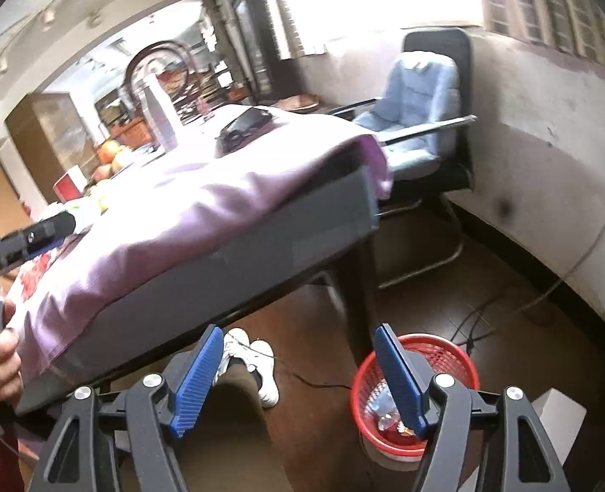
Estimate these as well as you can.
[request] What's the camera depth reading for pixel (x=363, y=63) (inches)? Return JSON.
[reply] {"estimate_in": 38}
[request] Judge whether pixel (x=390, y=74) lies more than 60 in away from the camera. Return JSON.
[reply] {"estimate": false}
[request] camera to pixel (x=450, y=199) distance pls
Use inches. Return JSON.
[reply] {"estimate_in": 39}
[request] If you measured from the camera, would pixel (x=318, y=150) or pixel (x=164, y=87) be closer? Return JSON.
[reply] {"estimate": "pixel (x=318, y=150)"}
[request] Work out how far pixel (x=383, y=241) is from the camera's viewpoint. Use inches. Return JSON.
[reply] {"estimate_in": 43}
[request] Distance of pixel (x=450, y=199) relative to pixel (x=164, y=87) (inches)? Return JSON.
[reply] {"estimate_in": 45}
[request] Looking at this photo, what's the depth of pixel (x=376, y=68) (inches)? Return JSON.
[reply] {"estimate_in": 36}
